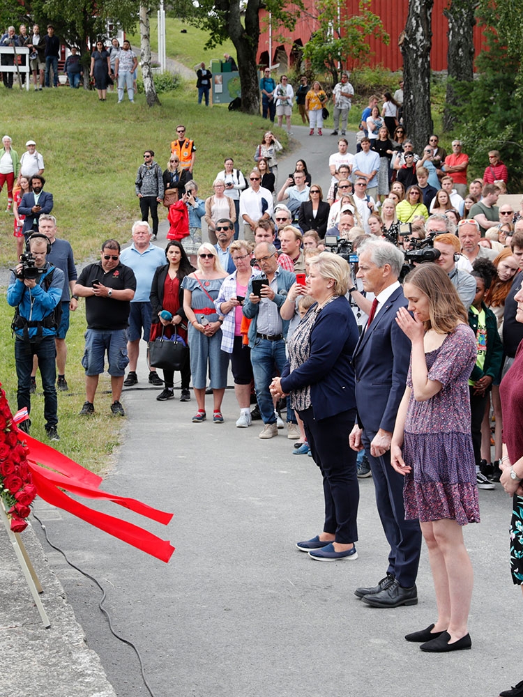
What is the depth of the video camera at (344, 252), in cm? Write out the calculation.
Edge pixels: (328, 245), (358, 263)
Real span ≈ 32.4 cm
Span in pixels = sqrt((358 - 328)^2 + (263 - 245)^2) = 35 px
Focal length ≈ 1000 px
Distance = focal length * real span / span in pixels = 1000 * 32.4 / 35 = 925.7 cm
